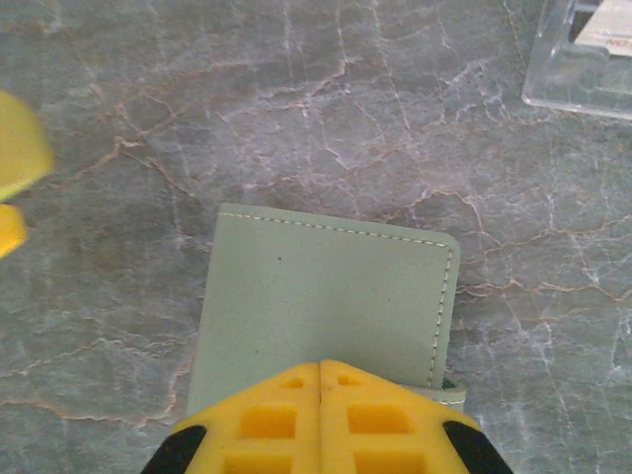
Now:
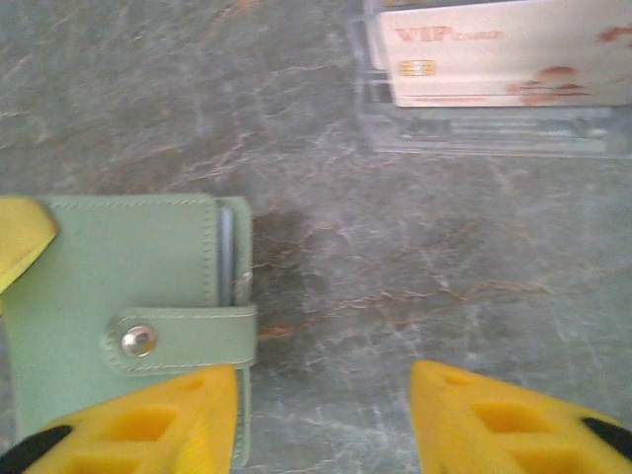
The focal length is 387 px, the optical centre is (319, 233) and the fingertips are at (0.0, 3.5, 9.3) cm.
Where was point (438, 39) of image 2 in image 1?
out of view
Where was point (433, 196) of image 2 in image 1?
[596, 169]
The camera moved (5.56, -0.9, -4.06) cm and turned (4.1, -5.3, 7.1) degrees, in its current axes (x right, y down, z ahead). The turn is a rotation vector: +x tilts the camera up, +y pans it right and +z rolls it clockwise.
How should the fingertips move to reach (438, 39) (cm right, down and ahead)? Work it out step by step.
Same point in image 1: out of view, so can't triangulate
Depth by eye: about 12.2 cm
Right of the camera = (x - centre x) * depth / focal length = (438 - 319) * 12.2 / 387 = 3.8 cm
Down from the camera = (y - centre y) * depth / focal length = (39 - 233) * 12.2 / 387 = -6.1 cm
From the fingertips = (right, down, depth) - fingertips = (3.8, -6.1, 12.2) - (0.0, 3.5, 9.3) = (3.8, -9.6, 2.9) cm
If I closed now, would that point be between the fingertips? no
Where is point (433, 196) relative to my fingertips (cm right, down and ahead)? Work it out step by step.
Same point in image 1: (596, 169)
Lens distortion: small
Corrected for the turn = (596, 169) rotated by (-4.1, 5.3, -7.1) degrees = (641, 156)
Parallax in x = 641 - 433 = 208 px
Pixels from centre = 641 - 319 = 322 px
Depth = (focal length * move right - pixels from centre * move ahead) / parallax = (387 * 5.56 - 322 * (-4.06)) / 208 = (2151.72 - (-1307.32)) / 208 = 3459.04 / 208 = 16.6 cm
Right of the camera = (x - centre x) * depth / focal length = (433 - 319) * 16.6 / 387 = 4.9 cm
Down from the camera = (y - centre y) * depth / focal length = (196 - 233) * 16.6 / 387 = -1.6 cm
From the fingertips = (right, down, depth) - fingertips = (4.9, -1.6, 16.6) - (0.0, 3.5, 9.3) = (4.9, -5.1, 7.3) cm
If I closed now, would that point be between the fingertips? no
